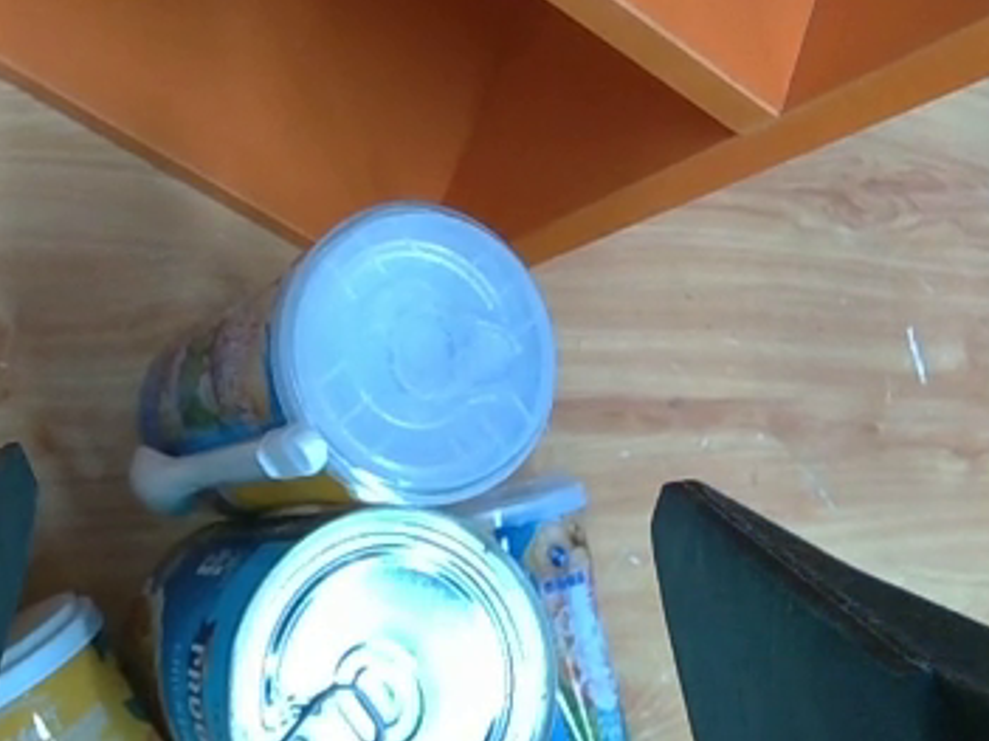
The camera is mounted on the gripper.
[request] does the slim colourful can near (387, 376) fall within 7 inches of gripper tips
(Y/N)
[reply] Y
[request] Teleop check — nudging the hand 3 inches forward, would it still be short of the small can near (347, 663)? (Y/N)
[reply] N
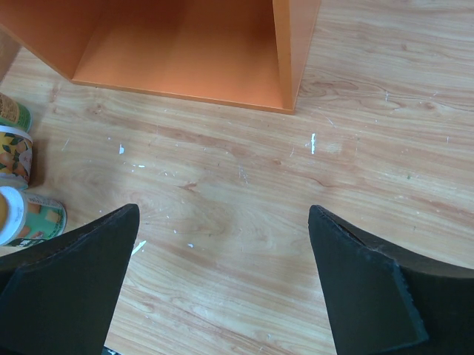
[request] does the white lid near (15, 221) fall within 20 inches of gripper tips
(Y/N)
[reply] Y
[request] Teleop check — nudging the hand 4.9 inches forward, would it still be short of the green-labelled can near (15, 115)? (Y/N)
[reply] Y
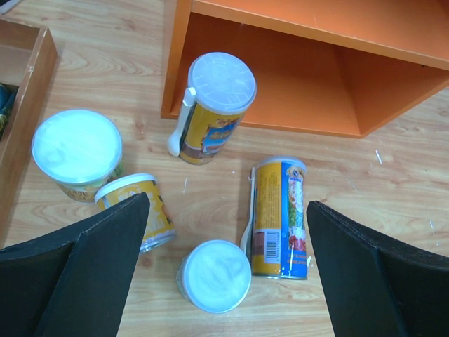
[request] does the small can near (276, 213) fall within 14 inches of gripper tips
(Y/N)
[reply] Y
